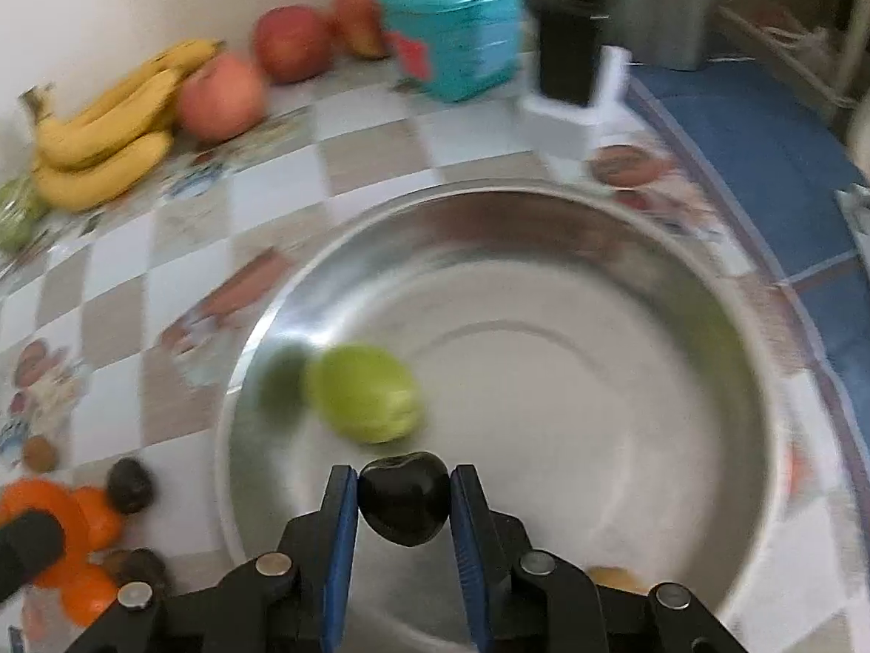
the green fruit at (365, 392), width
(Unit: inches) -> 1.6 in
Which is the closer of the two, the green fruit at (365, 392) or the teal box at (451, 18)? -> the green fruit
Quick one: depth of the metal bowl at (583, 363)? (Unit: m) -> 0.192 m
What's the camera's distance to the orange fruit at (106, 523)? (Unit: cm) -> 18.6 cm
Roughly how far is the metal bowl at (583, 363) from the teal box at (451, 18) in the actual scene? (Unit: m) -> 0.217 m
